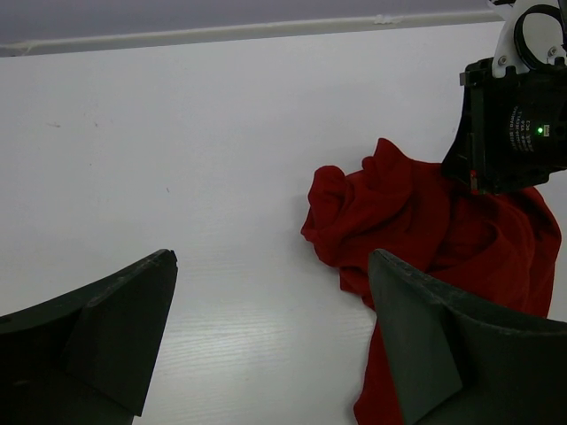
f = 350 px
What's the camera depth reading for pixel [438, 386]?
8.4 cm.
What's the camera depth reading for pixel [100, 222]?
39.4 cm.
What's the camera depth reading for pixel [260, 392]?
32.3 cm.
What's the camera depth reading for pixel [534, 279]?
34.3 cm.
